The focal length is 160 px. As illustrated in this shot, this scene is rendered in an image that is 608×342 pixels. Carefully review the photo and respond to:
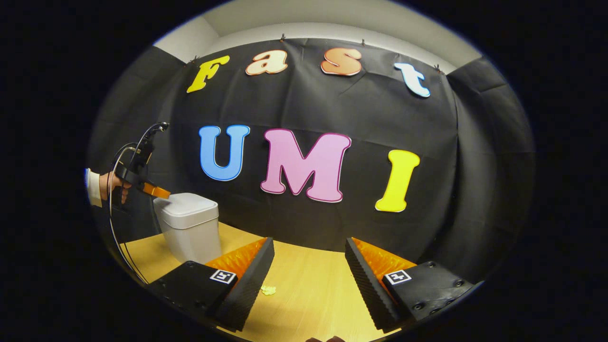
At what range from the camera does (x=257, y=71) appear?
0.599m

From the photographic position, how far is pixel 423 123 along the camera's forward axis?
1.650ft

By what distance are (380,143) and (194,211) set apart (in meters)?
0.707

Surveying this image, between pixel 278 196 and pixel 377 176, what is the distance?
1.410ft

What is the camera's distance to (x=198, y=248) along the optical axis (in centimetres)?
34.2

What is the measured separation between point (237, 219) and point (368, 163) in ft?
2.383

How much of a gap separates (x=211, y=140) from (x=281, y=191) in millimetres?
474

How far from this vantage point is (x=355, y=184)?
58.2cm

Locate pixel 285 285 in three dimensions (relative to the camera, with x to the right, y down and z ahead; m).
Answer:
(-0.074, 0.438, 0.397)

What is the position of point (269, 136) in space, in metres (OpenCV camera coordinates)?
(-0.160, -0.187, 0.616)

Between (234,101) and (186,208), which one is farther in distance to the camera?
(234,101)

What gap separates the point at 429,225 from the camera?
0.547 m

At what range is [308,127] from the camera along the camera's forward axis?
589mm

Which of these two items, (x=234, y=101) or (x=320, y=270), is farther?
(x=234, y=101)

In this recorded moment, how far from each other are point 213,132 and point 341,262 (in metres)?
0.946

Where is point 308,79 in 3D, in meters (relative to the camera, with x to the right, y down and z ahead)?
(0.006, -0.505, 0.573)

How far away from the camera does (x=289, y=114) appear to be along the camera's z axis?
59.9cm

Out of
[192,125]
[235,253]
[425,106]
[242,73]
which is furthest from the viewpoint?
[192,125]

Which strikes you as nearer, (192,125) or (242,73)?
(242,73)

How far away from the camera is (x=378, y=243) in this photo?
61.4 cm

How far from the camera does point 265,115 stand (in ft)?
2.021

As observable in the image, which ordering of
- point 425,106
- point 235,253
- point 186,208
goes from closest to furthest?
point 235,253, point 186,208, point 425,106

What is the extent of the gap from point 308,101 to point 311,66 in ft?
0.849
